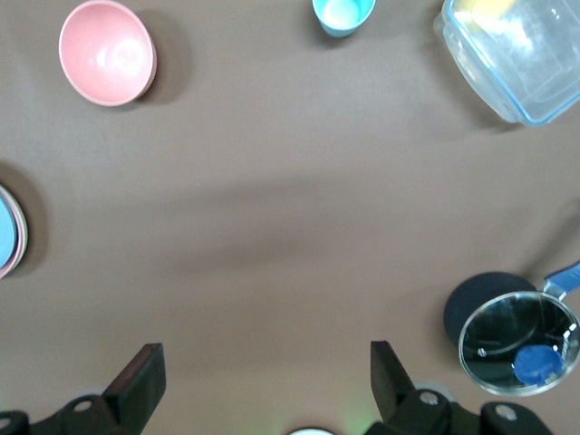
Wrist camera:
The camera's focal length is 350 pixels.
In terms of distance to the camera, which is greater: the surface at (272, 398) or the surface at (183, 24)? -> The surface at (272, 398)
Roughly how far is the pot at (513, 341) from the surface at (189, 25) in the actual scene? -> 70.7 cm
Is the surface at (189, 25) further away from the camera than the surface at (91, 262)? -> No
Hey, which is nearer the camera, the surface at (23, 343) or the surface at (420, 285)? -> The surface at (420, 285)
How far does the pot at (513, 341) lie from the point of view of this shot? -> 56.3 cm
what depth is the surface at (47, 233) at -> 62.2 cm
